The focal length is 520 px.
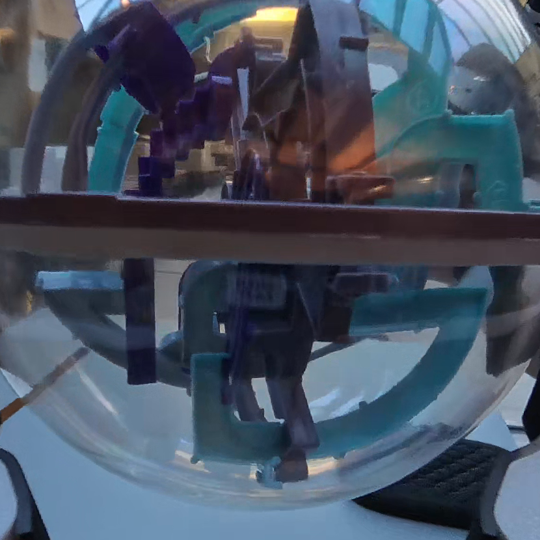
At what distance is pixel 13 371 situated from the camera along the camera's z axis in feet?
0.342

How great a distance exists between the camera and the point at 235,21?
102 mm

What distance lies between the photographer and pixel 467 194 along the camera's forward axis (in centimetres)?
9.8

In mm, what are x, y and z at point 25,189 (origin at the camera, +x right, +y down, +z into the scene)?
(-45, -14, 98)

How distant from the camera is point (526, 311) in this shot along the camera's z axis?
100 millimetres

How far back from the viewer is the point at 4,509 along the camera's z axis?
6.8cm

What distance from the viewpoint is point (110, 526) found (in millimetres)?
431

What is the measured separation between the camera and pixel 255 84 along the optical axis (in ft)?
0.324

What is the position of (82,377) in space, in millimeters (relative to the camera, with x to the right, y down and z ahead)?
(-35, 21, 96)

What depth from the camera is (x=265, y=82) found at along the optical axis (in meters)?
0.099

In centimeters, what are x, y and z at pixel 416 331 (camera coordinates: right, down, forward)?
(2.6, 1.2, 9.4)

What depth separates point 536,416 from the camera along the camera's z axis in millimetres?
96
